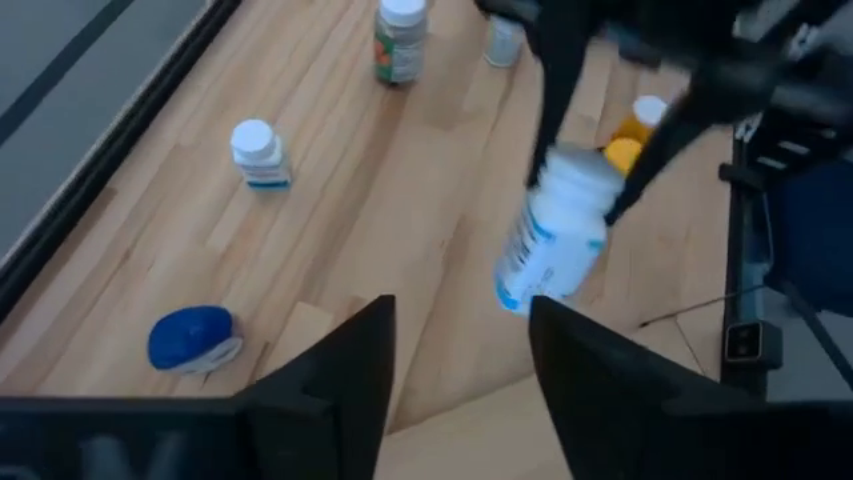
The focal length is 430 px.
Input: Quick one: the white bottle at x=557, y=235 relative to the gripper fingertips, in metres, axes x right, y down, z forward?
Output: (0.053, -0.023, 0.102)
